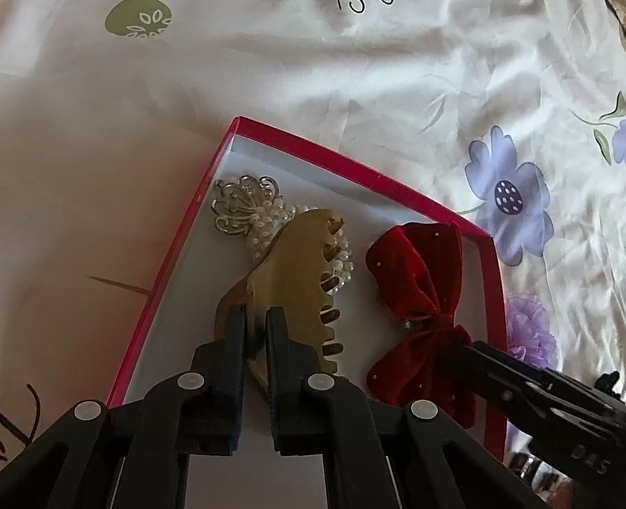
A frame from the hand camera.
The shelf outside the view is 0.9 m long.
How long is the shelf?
The shelf is 0.9 m long.

What's the distance to the spot at pixel (232, 256) from the camera position? (in meters) Just the number.
0.167

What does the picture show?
A black gripper reaches over a shallow box of hair accessories on a floral cloth.

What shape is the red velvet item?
It is shaped like a bow.

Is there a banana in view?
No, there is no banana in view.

